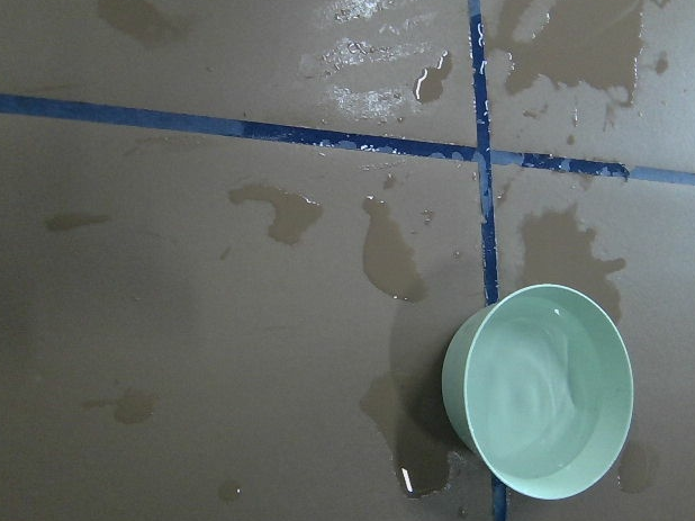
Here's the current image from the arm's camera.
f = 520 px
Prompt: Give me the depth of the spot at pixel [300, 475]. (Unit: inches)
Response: 11.3

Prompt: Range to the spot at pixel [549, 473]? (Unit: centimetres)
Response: 30.8

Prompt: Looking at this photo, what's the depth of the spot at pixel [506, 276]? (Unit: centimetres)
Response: 34.7

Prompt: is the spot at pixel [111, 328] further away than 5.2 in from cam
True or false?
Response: true

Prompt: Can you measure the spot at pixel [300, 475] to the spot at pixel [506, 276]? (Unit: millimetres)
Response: 180

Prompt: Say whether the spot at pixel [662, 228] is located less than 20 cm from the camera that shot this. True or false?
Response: false

